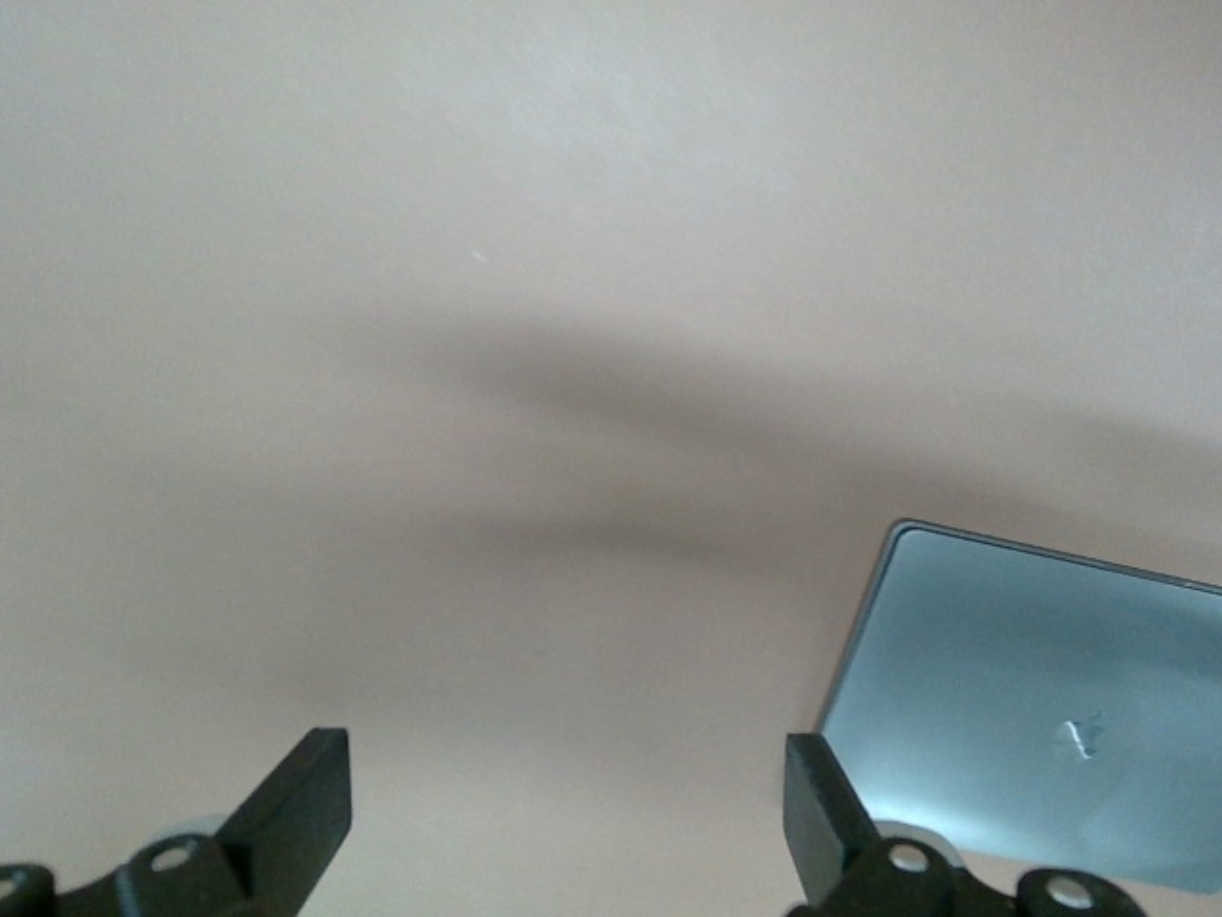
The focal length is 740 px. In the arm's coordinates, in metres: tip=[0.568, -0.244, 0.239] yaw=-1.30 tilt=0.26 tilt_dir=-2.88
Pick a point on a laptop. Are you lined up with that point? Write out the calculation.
Laptop: at (1024, 707)
Where the gripper would land: (596, 424)
Gap right in the image ≈ 0.254 m
Gap up in the image ≈ -0.183 m
Image right, in the arm's axes = (cos(yaw), sin(yaw)) = (cos(-1.30), sin(-1.30)) = (0.267, -0.964)
Image up, in the arm's axes = (-sin(yaw), cos(yaw)) = (0.964, 0.267)
Move = gap right · image right + gap up · image up = 0.254 · (0.267, -0.964) + (-0.183) · (0.964, 0.267) = (-0.109, -0.294) m
Goal = tip + move = (0.568, -0.244) + (-0.109, -0.294) = (0.459, -0.538) m
Distance to move = √((-0.109)² + (-0.294)²) = 0.314 m
Lined up (within 0.02 m)? 0.314 ≥ 0.02, so no
